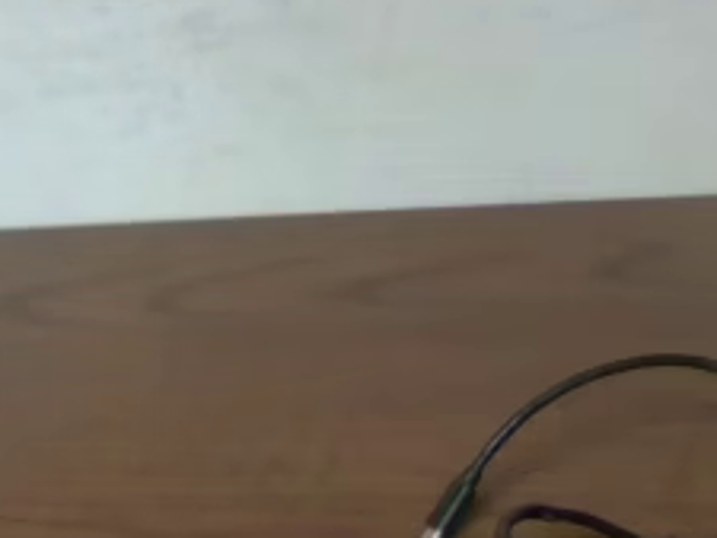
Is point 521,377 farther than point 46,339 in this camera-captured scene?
No

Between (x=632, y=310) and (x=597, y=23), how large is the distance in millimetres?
171

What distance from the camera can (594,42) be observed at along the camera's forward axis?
0.57 m

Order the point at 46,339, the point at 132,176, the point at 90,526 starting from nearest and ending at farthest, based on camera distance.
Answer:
the point at 90,526, the point at 46,339, the point at 132,176

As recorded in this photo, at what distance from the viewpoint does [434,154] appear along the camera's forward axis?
0.61 meters

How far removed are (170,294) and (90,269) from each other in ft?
0.23

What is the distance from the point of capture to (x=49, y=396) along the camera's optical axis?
49.0 cm

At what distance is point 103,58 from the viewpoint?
625 mm

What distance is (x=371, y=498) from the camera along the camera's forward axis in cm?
38.9

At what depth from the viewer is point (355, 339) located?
500mm

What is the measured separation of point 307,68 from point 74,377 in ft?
0.73

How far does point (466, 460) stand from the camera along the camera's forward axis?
404mm

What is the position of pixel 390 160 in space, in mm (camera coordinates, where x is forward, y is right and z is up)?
(620, 20, 62)

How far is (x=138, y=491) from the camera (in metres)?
0.41

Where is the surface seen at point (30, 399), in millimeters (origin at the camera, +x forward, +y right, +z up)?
(489, -152, -62)

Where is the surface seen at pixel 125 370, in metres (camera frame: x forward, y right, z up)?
(0.502, -0.111, -0.050)

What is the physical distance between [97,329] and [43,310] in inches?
1.82

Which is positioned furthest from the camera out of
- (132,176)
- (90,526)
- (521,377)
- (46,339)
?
(132,176)

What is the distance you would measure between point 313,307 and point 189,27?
186 millimetres

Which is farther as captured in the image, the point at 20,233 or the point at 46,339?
the point at 20,233

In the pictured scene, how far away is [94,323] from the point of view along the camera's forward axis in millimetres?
552

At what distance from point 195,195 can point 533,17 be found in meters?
0.23

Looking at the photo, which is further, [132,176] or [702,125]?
[132,176]
